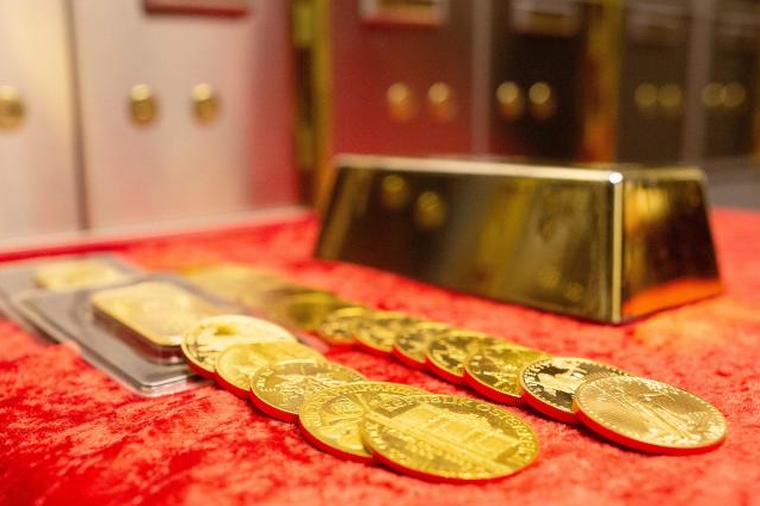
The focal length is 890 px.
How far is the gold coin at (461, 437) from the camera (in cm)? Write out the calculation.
Edges: (361, 429), (539, 446)
Physical size ≈ 4.0 cm
Size in pixels = sqrt((539 - 361)^2 + (446 - 429)^2) = 179 px
Distance from the camera = focal length * physical size / size in pixels = 890 * 4.0 / 179 = 19.9 cm
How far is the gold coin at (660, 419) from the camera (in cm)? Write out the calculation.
Edges: (573, 396), (727, 435)
Physical size ≈ 3.8 cm
Size in pixels = sqrt((727 - 573)^2 + (435 - 396)^2) = 159 px
Distance from the camera = focal length * physical size / size in pixels = 890 * 3.8 / 159 = 21.3 cm
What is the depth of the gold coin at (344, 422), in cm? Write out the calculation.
Edges: (312, 392), (428, 392)
Physical size ≈ 2.8 cm
Size in pixels = 428 - 312 = 116 px
Distance from the camera = focal length * physical size / size in pixels = 890 * 2.8 / 116 = 21.5 cm
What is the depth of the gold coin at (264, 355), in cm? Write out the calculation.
Edges: (216, 381), (302, 342)
Physical size ≈ 2.7 cm
Size in pixels = sqrt((302 - 216)^2 + (381 - 342)^2) = 94 px
Distance from the camera = focal length * physical size / size in pixels = 890 * 2.7 / 94 = 25.6 cm
